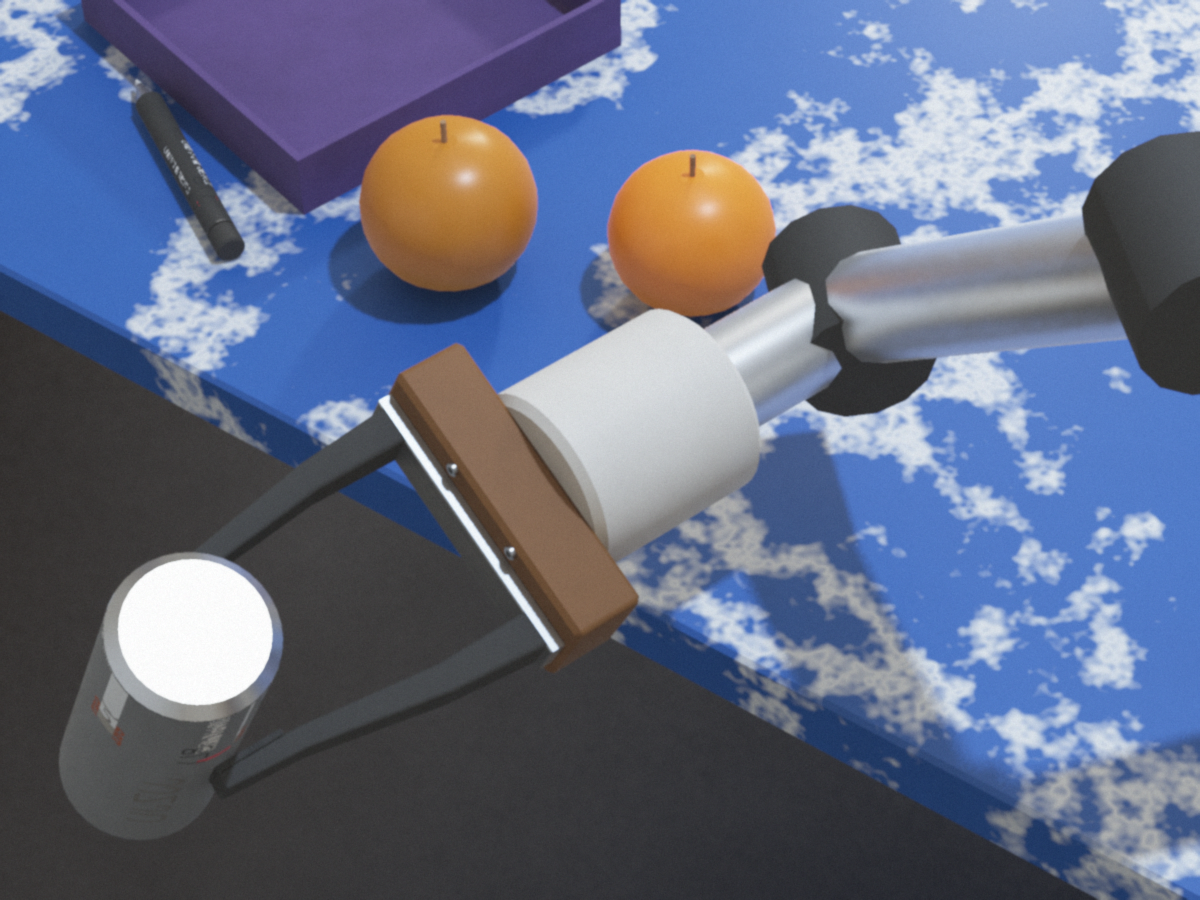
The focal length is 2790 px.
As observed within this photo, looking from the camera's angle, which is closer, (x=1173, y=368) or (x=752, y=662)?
(x=1173, y=368)

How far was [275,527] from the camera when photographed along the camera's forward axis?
0.914 metres

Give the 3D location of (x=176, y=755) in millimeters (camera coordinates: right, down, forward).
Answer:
(-128, 92, 841)

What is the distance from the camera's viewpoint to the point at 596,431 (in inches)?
36.23

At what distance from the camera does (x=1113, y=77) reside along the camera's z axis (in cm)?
123.9

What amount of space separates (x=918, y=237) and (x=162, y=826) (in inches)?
17.05

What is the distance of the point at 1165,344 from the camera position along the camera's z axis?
0.791m

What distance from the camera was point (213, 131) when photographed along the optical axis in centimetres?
121.8

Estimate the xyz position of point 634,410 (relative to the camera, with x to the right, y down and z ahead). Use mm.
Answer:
(11, -13, 927)

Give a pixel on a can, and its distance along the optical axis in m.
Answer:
(168,693), 0.810 m

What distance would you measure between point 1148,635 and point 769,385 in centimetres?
17.7

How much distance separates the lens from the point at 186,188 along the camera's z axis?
3.876 ft

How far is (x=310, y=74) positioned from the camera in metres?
1.243

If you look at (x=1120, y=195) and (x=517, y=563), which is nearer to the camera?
(x=1120, y=195)

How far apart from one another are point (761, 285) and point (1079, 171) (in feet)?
0.508

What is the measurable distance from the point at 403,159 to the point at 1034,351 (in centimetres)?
26.4

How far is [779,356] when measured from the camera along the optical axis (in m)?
0.970

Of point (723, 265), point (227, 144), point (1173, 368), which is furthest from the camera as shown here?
point (227, 144)
